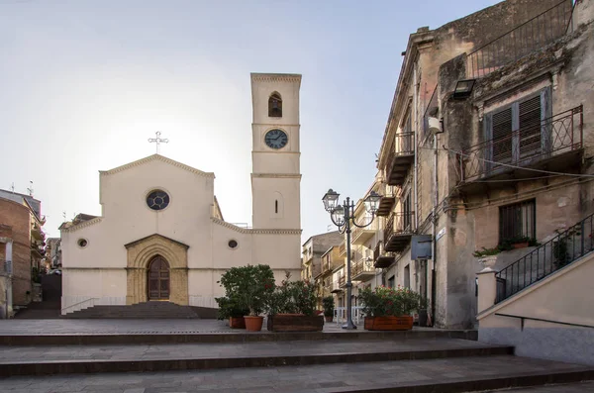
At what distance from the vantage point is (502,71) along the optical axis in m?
15.0

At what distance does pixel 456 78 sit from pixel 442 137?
1698mm

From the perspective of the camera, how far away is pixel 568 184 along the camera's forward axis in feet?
42.6

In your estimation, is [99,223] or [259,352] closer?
[259,352]

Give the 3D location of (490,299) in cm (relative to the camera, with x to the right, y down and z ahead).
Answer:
(414, 220, 1252)

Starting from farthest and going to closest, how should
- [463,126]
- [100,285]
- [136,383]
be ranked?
[100,285] > [463,126] > [136,383]

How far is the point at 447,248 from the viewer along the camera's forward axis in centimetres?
1527

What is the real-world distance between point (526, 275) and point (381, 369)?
5.47 metres

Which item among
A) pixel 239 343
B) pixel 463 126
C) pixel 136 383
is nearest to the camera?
pixel 136 383

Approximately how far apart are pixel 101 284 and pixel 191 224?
21.1ft

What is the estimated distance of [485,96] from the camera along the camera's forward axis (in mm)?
15336

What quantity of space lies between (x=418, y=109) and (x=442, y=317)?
23.3 feet

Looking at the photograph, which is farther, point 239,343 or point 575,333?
point 239,343

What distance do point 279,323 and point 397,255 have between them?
12.0 metres

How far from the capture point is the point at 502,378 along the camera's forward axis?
8.78 metres

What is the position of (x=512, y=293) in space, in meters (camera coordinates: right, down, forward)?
(4.78, 2.15, 12.98)

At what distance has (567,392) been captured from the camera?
330 inches

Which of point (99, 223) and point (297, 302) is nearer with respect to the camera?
point (297, 302)

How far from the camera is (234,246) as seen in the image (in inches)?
1438

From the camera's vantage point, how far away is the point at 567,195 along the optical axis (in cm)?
1300

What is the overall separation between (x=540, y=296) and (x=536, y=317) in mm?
411

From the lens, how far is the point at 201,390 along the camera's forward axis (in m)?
8.11

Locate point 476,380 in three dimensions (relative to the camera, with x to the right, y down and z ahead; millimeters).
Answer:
(2644, 2710, 8609)
